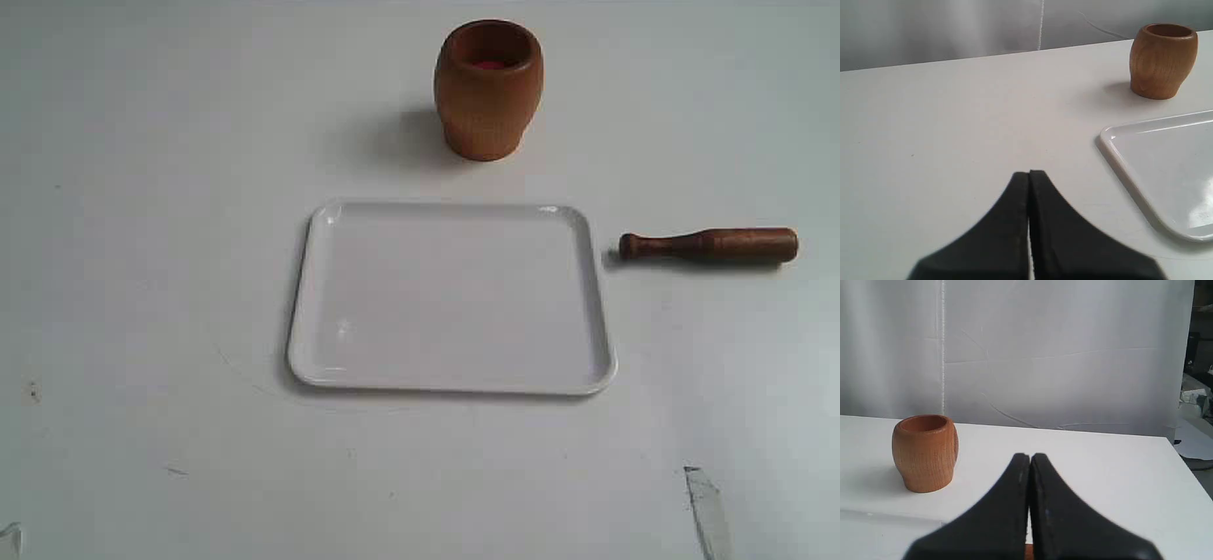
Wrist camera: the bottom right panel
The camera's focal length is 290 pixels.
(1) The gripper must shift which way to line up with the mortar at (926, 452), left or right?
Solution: left
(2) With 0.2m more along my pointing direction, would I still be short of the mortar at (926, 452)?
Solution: yes
